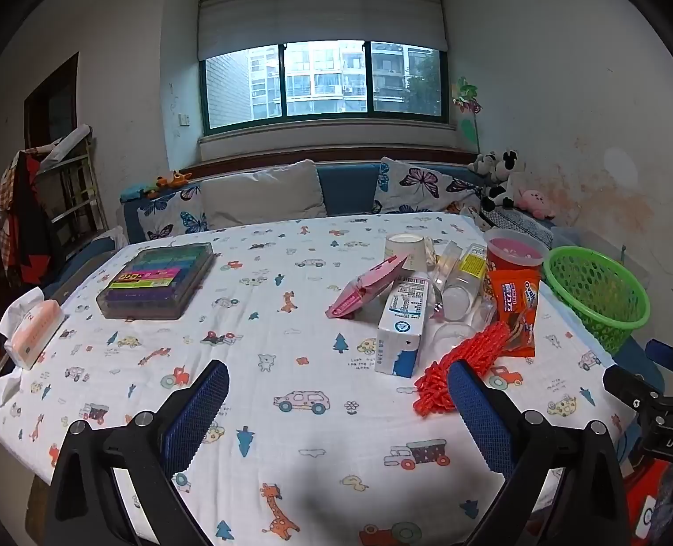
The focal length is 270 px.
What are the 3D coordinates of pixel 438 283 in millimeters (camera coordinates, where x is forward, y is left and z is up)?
(313, -123, -12)

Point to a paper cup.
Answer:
(407, 251)

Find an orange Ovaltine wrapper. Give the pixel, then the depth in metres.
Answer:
(515,308), 0.235 metres

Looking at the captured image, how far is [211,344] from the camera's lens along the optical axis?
312 mm

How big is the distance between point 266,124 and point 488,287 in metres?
2.08

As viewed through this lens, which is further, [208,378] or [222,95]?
[222,95]

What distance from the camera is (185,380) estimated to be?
0.26m

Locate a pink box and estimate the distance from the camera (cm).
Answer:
(365, 287), 26.7 cm

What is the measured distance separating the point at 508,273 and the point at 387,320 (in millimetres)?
143

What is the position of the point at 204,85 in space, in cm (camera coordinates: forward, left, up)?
(163.0, 106.0, 154.8)

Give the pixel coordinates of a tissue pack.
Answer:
[31,329]

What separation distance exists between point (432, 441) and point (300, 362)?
0.16 metres

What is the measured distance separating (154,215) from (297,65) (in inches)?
61.54

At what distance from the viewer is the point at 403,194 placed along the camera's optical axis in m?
1.28

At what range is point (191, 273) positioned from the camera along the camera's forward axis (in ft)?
1.40

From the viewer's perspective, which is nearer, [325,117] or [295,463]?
[295,463]

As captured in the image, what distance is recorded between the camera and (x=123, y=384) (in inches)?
9.38

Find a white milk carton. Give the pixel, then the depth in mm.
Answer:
(404, 324), 240 mm

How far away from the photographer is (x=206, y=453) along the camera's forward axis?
0.18 meters

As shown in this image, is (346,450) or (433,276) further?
(433,276)

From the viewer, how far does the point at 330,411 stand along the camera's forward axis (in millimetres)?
230

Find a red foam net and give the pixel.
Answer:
(478, 348)

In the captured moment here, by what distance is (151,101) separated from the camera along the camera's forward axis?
1.11 m
